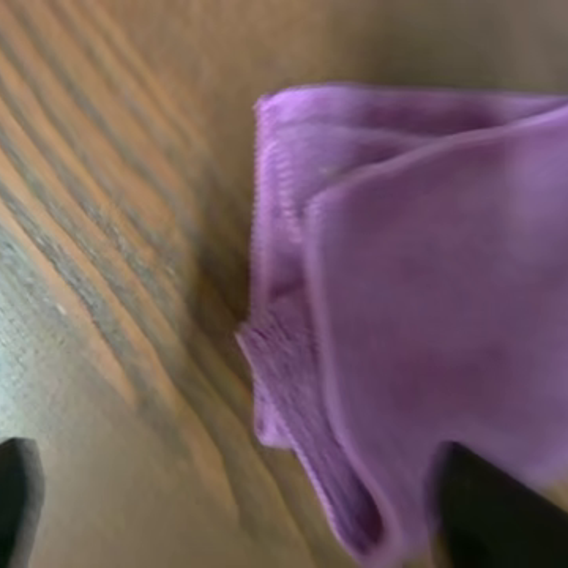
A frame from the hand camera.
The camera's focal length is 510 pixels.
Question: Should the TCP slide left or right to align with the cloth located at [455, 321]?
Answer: Right

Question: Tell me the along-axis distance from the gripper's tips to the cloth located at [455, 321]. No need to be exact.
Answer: 8 centimeters

